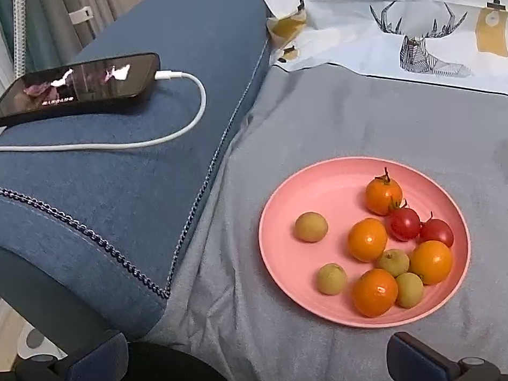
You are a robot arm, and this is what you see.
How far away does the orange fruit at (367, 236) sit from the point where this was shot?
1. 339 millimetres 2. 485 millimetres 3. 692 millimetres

1.

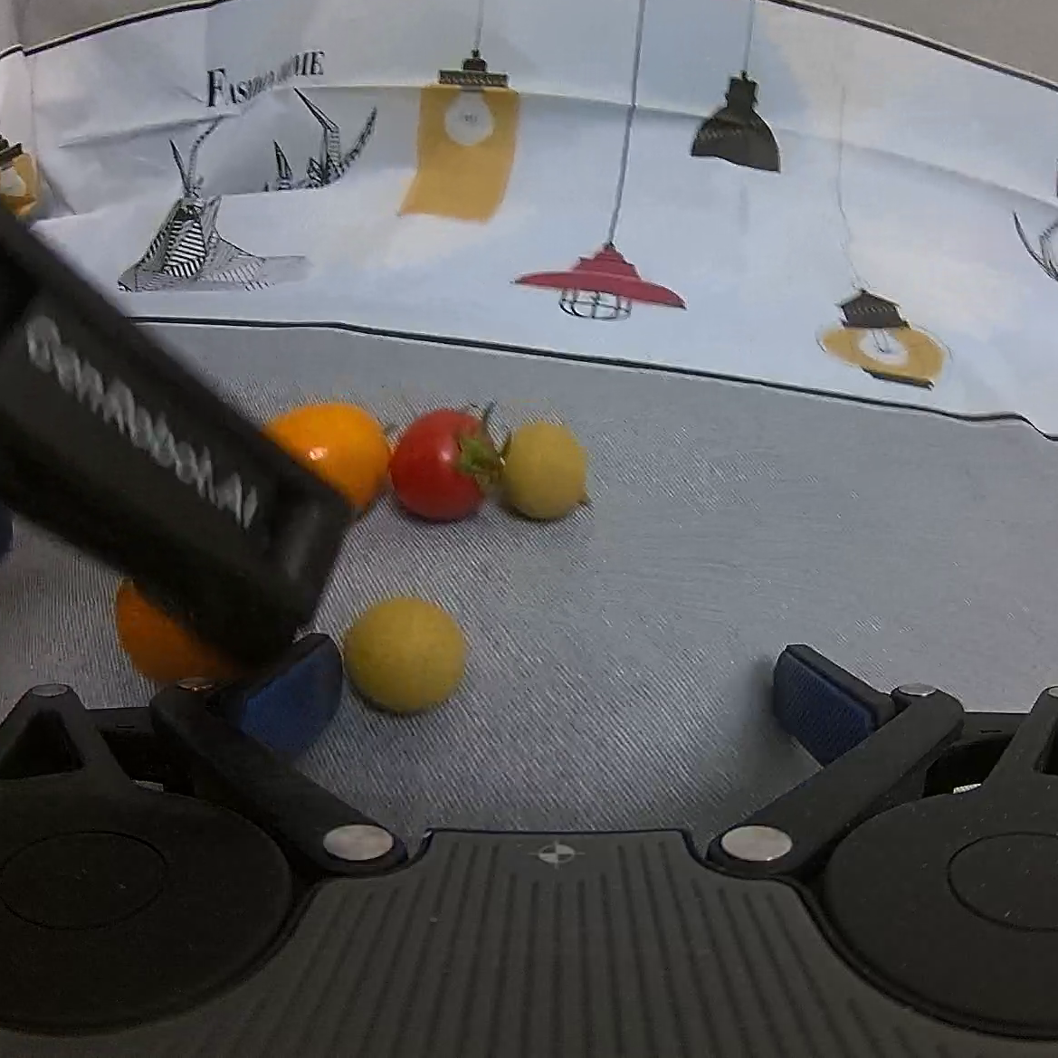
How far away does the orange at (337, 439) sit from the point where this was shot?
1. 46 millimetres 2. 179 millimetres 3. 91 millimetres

2.

